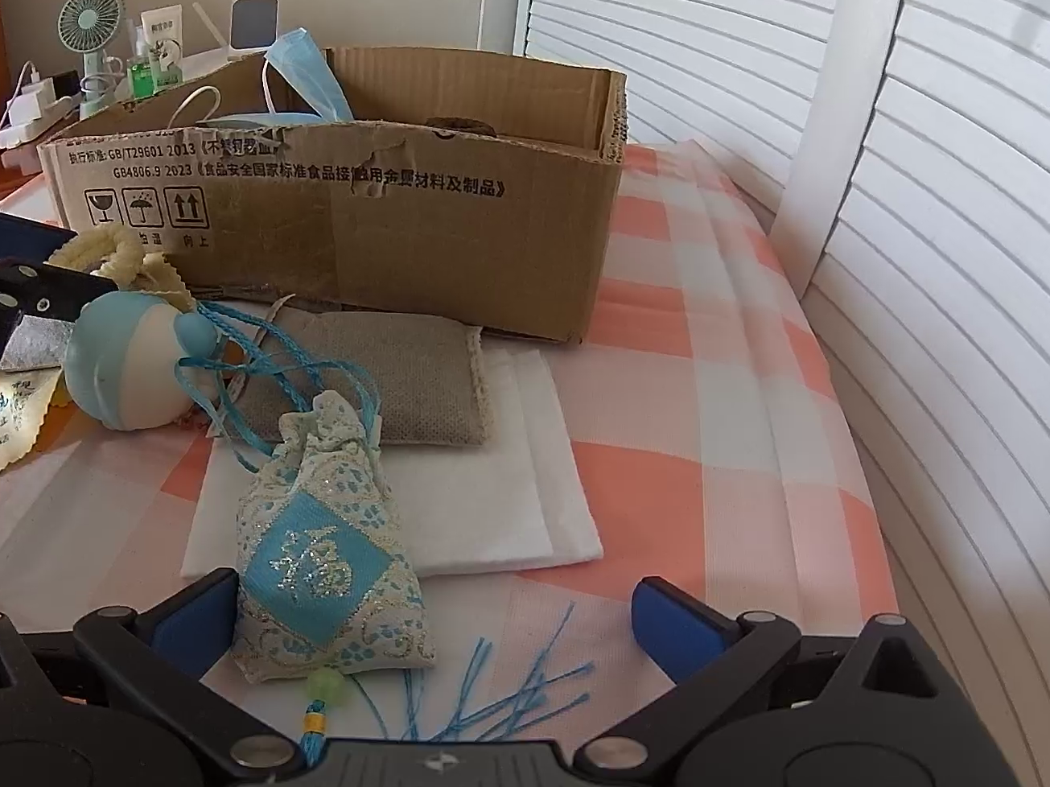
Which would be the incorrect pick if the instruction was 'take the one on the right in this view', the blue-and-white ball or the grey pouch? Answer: the blue-and-white ball
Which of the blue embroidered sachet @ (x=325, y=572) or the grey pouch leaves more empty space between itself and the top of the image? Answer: the blue embroidered sachet
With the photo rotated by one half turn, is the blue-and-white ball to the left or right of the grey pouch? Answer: right
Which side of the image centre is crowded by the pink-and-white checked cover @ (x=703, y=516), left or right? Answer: right
